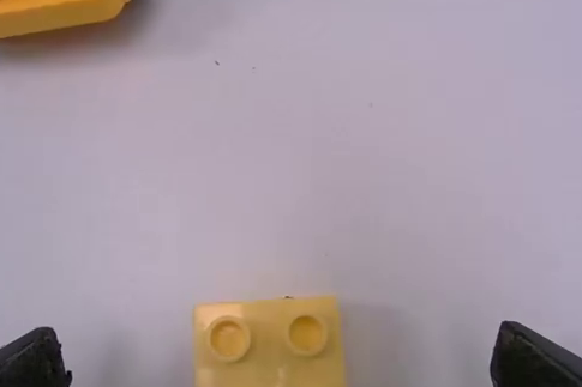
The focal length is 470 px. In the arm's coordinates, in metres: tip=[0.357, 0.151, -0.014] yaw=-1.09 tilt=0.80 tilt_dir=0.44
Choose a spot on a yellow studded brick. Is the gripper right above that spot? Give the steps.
Yellow studded brick: pixel (271, 374)
Going straight down, the gripper lands at: (278, 352)
Offset right in the picture: about -0.001 m
Offset up in the picture: about -0.004 m
Picture right, in the arm's axes = (cos(yaw), sin(yaw)) = (cos(-1.09), sin(-1.09)) = (0.462, -0.887)
Picture up, in the arm's axes = (-sin(yaw), cos(yaw)) = (0.887, 0.462)
Move = offset right * picture right + offset up * picture up = -0.001 * (0.462, -0.887) + (-0.004) * (0.887, 0.462) = (-0.004, -0.001) m
Target = tip + move = (0.357, 0.151) + (-0.004, -0.001) = (0.353, 0.150) m
Length of the move = sqrt((-0.004)^2 + (-0.001)^2) = 0.004 m
Lined up (within 0.02 m)? 0.004 < 0.02, so yes
